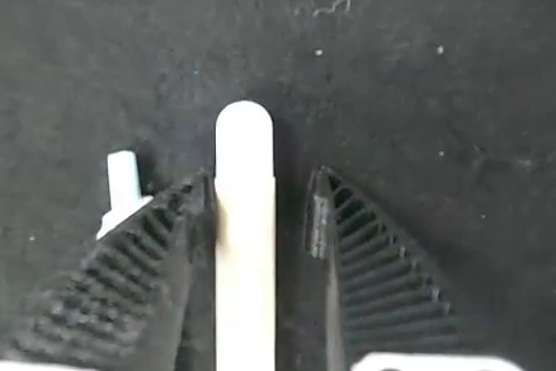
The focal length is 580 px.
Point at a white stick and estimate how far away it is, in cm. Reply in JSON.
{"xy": [245, 181], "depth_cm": 12.1}
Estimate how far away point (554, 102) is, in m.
0.118
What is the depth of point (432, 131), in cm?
12.1
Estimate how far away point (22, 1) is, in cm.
12.6
